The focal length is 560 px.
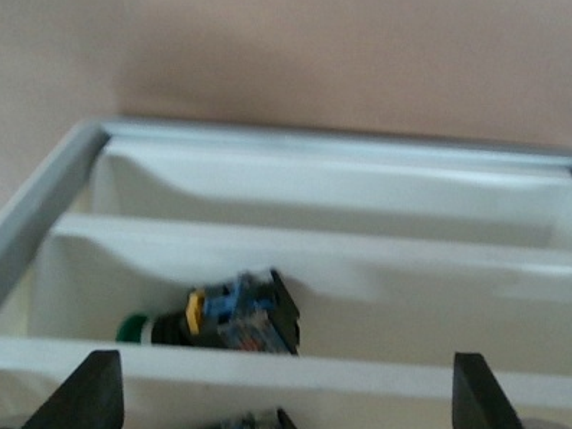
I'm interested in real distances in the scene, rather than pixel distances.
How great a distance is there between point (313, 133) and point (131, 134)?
9.8cm

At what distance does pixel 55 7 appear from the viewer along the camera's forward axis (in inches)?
11.05

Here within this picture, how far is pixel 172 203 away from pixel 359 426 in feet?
0.538

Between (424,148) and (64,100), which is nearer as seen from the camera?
(424,148)

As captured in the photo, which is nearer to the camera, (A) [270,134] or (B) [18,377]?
(B) [18,377]

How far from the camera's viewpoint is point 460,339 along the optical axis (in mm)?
262

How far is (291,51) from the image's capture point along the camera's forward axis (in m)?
0.279

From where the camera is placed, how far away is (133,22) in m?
0.280

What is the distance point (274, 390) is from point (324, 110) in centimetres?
15.9

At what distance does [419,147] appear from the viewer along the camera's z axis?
29.3 centimetres

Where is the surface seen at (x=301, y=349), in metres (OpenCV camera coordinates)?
(0.008, 0.065, 0.277)

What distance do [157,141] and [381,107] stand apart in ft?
0.397

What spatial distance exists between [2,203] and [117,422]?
0.851 ft

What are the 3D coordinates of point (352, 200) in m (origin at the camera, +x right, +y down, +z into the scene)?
(0.036, -0.008, 0.302)

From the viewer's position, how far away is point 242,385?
0.190 metres

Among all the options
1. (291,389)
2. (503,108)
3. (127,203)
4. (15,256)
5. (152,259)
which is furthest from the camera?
(127,203)

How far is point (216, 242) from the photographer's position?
9.65 inches

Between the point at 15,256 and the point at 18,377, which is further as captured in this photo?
the point at 15,256

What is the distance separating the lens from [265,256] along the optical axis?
24.6cm

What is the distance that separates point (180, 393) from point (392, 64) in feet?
0.597

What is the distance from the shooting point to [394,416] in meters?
0.194

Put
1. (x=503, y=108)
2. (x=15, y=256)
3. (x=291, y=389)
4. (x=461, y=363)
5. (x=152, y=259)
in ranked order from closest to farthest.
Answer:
1. (x=461, y=363)
2. (x=291, y=389)
3. (x=15, y=256)
4. (x=152, y=259)
5. (x=503, y=108)

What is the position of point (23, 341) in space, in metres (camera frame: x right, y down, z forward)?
(-0.089, 0.043, 0.199)
